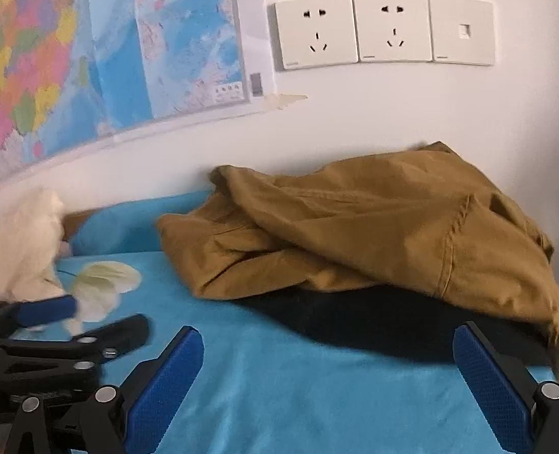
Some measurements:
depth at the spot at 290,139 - 12.5 inches
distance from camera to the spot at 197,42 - 11.0 inches
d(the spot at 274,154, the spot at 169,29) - 7.4 inches
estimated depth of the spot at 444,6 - 8.2 inches
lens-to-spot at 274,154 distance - 13.0 inches
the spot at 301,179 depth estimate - 11.5 inches
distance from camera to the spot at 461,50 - 8.9 inches
